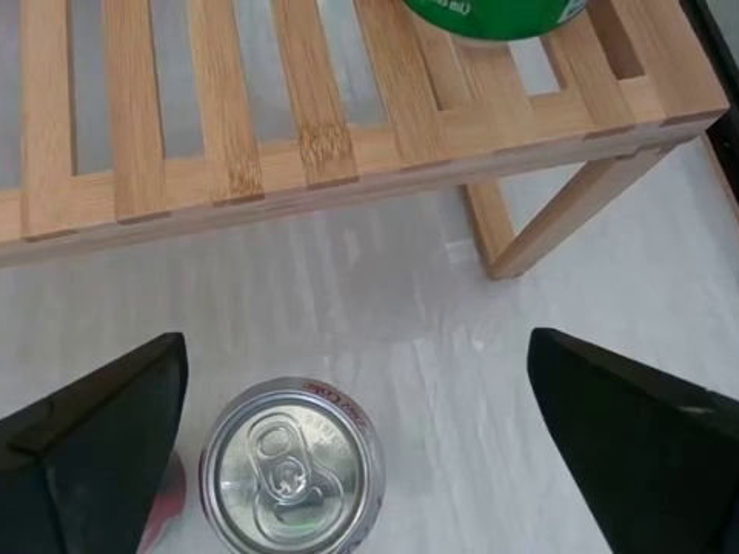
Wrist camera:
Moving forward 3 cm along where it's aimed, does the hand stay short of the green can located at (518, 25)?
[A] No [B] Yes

[B] Yes

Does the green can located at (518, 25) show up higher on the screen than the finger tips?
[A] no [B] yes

[B] yes

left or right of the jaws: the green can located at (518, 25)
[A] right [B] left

[A] right

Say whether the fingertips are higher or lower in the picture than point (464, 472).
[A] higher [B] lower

[A] higher

